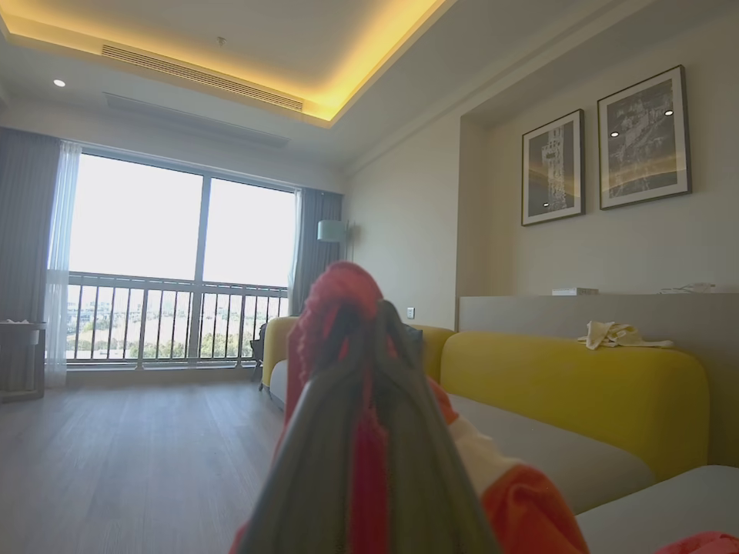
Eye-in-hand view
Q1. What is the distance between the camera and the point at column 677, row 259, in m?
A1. 1.500

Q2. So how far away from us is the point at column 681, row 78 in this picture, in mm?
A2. 1532

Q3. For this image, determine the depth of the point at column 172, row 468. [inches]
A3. 65.4

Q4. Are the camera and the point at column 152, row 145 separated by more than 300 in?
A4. no

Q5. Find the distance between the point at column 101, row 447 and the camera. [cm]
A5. 181.9

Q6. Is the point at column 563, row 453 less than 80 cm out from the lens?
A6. no

